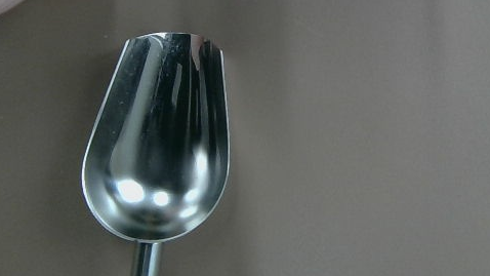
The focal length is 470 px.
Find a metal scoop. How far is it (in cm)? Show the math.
Position in the image: (157, 154)
Edge pixels: (84, 159), (216, 203)
Span in pixels = sqrt((216 - 84)^2 + (203 - 159)^2) = 139 px
Actual span ≈ 9.4 cm
Distance = focal length * actual span / span in pixels = 470 * 9.4 / 139 = 31.8 cm
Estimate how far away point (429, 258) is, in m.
0.362
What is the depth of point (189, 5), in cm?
36.3
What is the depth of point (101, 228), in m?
0.358
